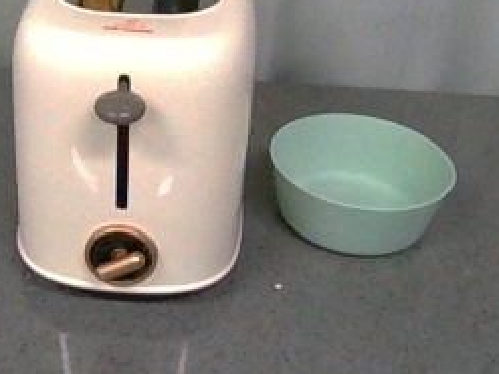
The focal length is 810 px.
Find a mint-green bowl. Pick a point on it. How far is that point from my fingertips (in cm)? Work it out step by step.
Where the fingertips would meet: at (203, 349), depth ≈ 10.2 cm
Mint-green bowl: at (364, 182), depth ≈ 58.2 cm
Ahead = object depth − fingertip depth = 58.2 − 10.2 = 48.0 cm
Right of the fingertips ≈ 15.9 cm
Down from the fingertips ≈ -1.9 cm
Total distance = √(ahead² + right² + down²) = √(48.0² + 15.9² + (-1.9)²) = 50.6 cm
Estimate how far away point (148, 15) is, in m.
0.409
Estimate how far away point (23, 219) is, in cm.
46.1
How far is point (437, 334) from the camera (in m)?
0.455
